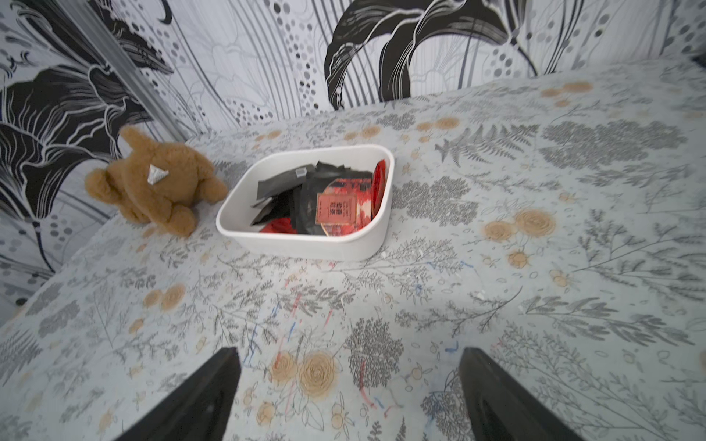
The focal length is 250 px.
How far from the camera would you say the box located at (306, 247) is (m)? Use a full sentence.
The image puts the box located at (306, 247) at a depth of 0.30 m.

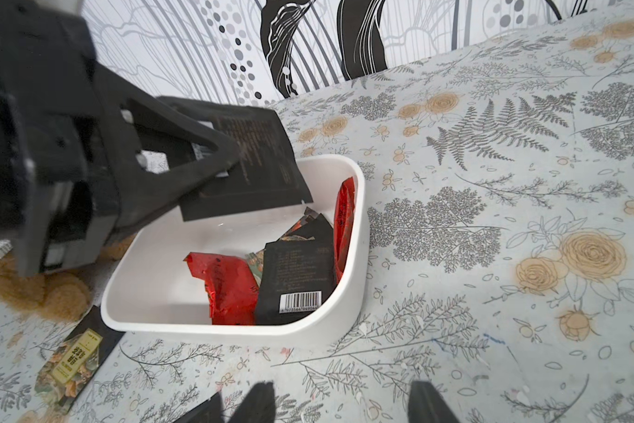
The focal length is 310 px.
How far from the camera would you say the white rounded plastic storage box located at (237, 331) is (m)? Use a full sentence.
The image puts the white rounded plastic storage box located at (237, 331) at a depth of 0.21 m.

